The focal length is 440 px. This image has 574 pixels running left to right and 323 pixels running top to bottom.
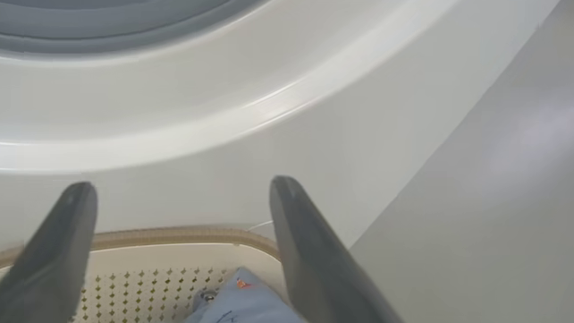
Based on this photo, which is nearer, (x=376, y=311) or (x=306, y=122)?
(x=376, y=311)

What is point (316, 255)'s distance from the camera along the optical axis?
0.083m

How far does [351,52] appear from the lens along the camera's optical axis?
0.274 metres

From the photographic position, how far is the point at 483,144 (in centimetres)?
77.0

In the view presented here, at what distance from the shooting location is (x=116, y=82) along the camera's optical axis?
23.8 centimetres

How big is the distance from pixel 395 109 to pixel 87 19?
8.41 inches

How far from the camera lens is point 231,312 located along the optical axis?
0.328 m

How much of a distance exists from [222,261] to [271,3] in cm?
22.8

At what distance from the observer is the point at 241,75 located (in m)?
0.269

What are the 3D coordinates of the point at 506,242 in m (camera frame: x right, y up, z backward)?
(0.278, -0.102, -0.640)

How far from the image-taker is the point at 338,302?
0.075 metres

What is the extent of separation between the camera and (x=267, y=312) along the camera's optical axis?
0.326m

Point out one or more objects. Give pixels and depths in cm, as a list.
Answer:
- basket (160, 239): 34.0 cm

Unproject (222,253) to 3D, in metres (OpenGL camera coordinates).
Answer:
(-0.054, -0.077, -0.370)

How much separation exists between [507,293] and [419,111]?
354 mm

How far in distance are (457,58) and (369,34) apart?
0.065 meters

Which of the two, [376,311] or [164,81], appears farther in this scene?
[164,81]

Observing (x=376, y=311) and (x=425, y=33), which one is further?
(x=425, y=33)
